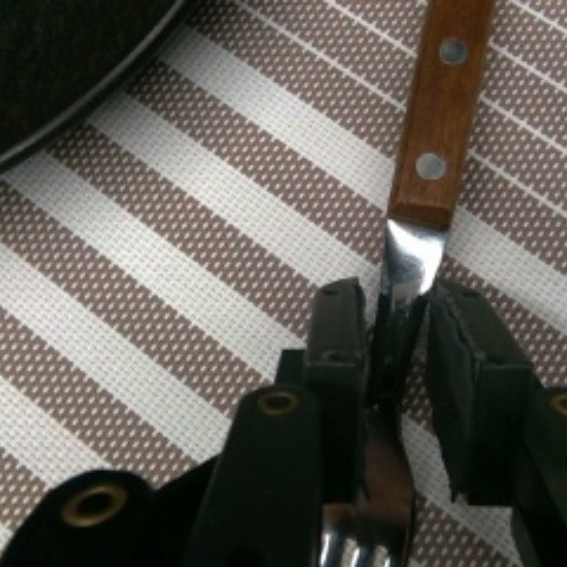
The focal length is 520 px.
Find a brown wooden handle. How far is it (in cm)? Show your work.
Pixel: (431, 102)
Edges: (410, 104), (471, 116)
Span in pixels = sqrt((471 - 410)^2 + (116 - 104)^2) = 62 px
Physical span ≈ 1.1 cm
Distance from the camera = focal length * physical span / span in pixels = 520 * 1.1 / 62 = 9.2 cm
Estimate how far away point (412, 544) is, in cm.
9.7
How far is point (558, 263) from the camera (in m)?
0.116
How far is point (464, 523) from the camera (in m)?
0.107
